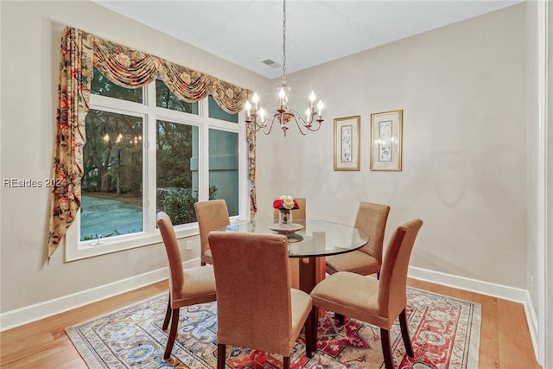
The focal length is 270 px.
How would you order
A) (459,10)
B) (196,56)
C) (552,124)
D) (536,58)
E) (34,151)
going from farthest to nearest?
(196,56)
(459,10)
(34,151)
(536,58)
(552,124)

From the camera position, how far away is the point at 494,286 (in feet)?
9.34

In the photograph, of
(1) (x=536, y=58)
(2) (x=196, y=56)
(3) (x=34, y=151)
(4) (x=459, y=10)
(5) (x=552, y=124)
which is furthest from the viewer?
(2) (x=196, y=56)

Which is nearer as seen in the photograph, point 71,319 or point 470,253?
point 71,319

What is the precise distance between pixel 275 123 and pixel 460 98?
2.64 metres

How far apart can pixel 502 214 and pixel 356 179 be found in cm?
161

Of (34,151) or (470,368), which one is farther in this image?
(34,151)

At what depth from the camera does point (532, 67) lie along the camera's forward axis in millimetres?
2236

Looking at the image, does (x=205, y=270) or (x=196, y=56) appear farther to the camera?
(x=196, y=56)

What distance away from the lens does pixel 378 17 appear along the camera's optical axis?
292cm

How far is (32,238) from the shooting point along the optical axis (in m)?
2.38

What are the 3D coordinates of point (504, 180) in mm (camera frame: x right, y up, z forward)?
(2320, 44, 2773)

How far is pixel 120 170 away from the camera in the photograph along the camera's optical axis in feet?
10.0

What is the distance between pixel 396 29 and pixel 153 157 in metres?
3.23

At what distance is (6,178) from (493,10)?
482cm

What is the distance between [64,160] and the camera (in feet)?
8.11

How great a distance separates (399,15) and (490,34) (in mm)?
949

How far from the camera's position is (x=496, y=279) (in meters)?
2.85

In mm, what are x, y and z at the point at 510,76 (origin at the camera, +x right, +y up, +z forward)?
(2345, 1083, 2730)

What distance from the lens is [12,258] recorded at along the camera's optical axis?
2281 mm

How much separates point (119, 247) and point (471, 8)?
4441 mm

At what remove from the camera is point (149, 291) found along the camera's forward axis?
297 cm

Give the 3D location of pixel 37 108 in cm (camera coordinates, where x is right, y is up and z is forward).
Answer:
(-209, 67, 238)
